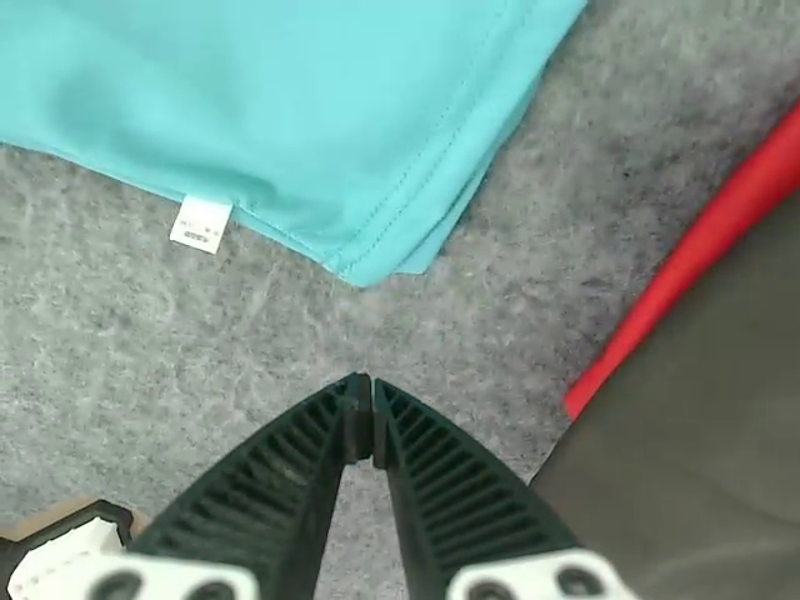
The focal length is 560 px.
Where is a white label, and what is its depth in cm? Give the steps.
Position in the image: (199, 223)
Edges: (178, 214), (224, 230)
Apparent span = sqrt((224 - 178)^2 + (230 - 214)^2) = 49 px
True span ≈ 1.6 cm
Depth = focal length * true span / apparent span = 560 * 1.6 / 49 = 18.3 cm
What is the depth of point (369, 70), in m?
0.170
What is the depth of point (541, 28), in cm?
16.2
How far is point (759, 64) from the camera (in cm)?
17.0
